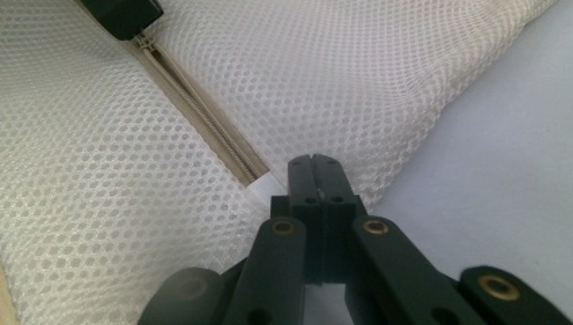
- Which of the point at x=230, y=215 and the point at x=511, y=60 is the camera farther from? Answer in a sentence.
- The point at x=511, y=60 is the more distant one.
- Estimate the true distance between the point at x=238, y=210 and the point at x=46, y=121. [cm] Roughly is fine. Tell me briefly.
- Estimated: 9 cm.
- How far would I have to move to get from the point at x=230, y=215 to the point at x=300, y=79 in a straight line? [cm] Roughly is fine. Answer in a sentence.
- I get 7 cm.
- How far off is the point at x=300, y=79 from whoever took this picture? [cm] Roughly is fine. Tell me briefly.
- 13 cm.
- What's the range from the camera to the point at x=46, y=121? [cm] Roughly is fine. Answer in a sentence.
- The point at x=46, y=121 sits about 11 cm away.
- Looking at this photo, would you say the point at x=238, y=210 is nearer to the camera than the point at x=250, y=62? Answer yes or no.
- yes
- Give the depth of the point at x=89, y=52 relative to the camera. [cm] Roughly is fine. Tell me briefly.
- Roughly 14 cm from the viewpoint.
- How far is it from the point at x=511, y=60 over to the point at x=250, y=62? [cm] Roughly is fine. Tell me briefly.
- About 14 cm apart.
